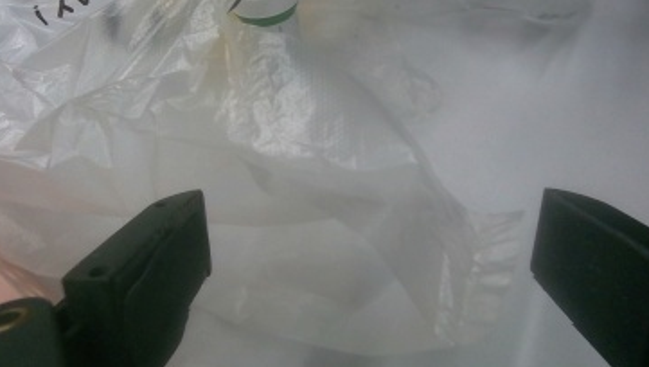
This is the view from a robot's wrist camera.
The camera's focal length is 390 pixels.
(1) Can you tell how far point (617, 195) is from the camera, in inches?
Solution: 7 in
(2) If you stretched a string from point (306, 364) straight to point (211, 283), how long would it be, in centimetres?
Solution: 6 cm
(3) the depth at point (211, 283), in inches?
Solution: 7 in
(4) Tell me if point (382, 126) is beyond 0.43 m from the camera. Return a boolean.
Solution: False
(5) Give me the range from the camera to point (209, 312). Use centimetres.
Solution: 17 cm
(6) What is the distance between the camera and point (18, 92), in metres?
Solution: 0.24 m
